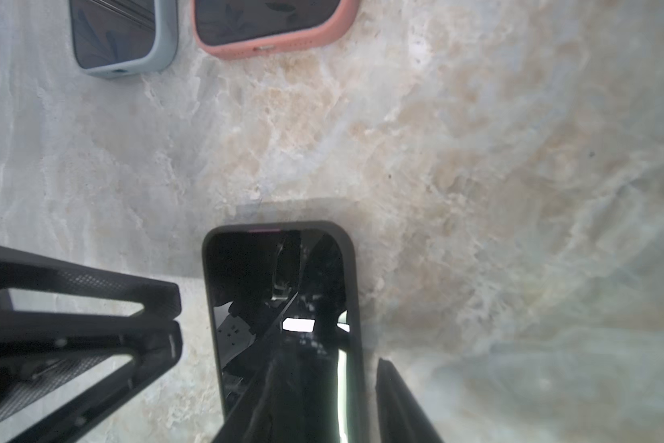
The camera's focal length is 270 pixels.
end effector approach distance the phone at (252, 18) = 0.067m.
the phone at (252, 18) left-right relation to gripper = Left.
